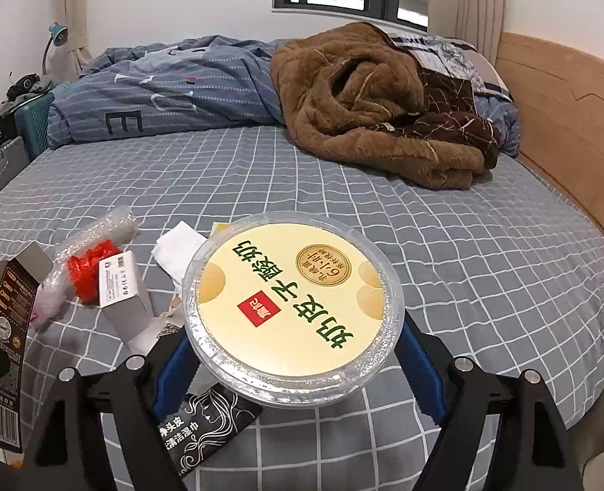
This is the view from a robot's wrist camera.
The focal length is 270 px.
[request] What distance separates the black wet-wipe packet from the camera (centimeters)? Digits only.
[reply] 16.8
[request] Locate a small white carton with one point.
[reply] x=121, y=284
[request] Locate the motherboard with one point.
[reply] Not in the image.
[request] Does the spot at pixel x=156, y=248 fall at a range of less than 60 cm from the camera? (yes/no)
[reply] Yes.
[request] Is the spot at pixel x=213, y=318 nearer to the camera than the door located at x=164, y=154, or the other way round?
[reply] Door not found.
[request] At which pixel can you see the blue duvet, and how far away, in centimeters?
[reply] x=175, y=85, 64.5 cm
[request] The spot at pixel x=501, y=244 vs the brown fleece blanket located at x=374, y=106: is the first one nearer the camera? (yes/no)
[reply] Yes.
